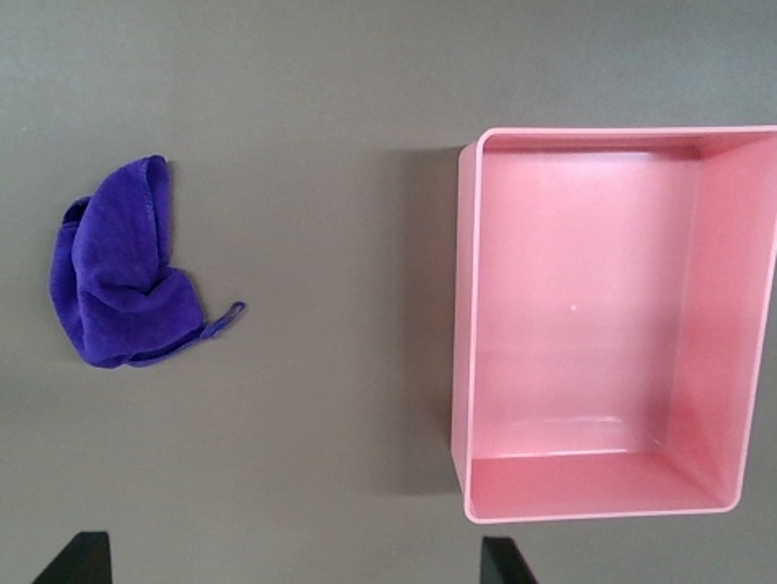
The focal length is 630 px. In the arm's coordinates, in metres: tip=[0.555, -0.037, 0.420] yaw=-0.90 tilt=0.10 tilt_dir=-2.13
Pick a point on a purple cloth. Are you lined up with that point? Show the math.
Purple cloth: pixel (129, 308)
Going straight down, the gripper lands at: (310, 288)
Gap right in the picture ≈ -0.145 m
Gap up in the picture ≈ -0.002 m
Picture right, in the arm's axes = (cos(yaw), sin(yaw)) = (cos(-0.90), sin(-0.90)) = (0.622, -0.783)
Picture up, in the arm's axes = (-sin(yaw), cos(yaw)) = (0.783, 0.622)
Move = gap right * picture right + gap up * picture up = -0.145 * (0.622, -0.783) + (-0.002) * (0.783, 0.622) = (-0.092, 0.112) m
Target = tip + move = (0.555, -0.037) + (-0.092, 0.112) = (0.463, 0.075) m
Distance to move = sqrt((-0.092)^2 + 0.112^2) = 0.145 m
Lined up (within 0.02 m)? 0.145 >= 0.02, so no
